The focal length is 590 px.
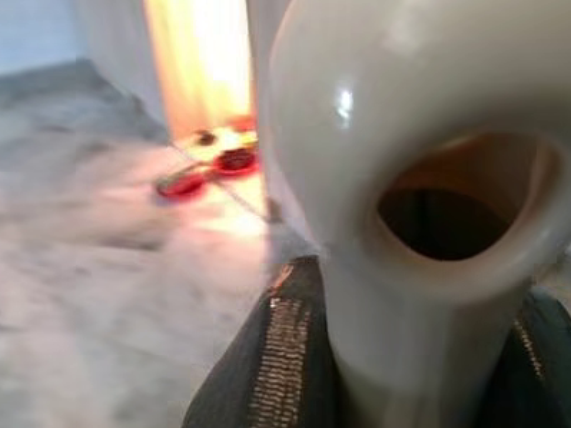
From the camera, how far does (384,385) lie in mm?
65

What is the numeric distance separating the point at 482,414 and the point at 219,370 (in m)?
0.034

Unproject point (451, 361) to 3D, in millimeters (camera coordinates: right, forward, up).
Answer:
(18, 61, -16)

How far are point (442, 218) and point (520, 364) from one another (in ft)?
0.063

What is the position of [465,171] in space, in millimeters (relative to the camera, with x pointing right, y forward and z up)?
(19, 61, 5)

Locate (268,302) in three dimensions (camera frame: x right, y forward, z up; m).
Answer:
(-0.002, 0.075, -0.011)

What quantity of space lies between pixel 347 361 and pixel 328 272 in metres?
0.012

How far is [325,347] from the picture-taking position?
0.068m

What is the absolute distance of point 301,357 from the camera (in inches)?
2.58

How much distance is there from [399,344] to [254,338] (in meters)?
0.019

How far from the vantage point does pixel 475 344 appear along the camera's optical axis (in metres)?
0.060

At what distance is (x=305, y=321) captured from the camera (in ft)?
0.230

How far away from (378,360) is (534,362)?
1.8cm

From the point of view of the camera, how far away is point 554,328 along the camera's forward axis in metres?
0.066

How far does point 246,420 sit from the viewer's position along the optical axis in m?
0.059

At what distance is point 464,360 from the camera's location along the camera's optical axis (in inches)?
2.41

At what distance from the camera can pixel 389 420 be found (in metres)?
0.069
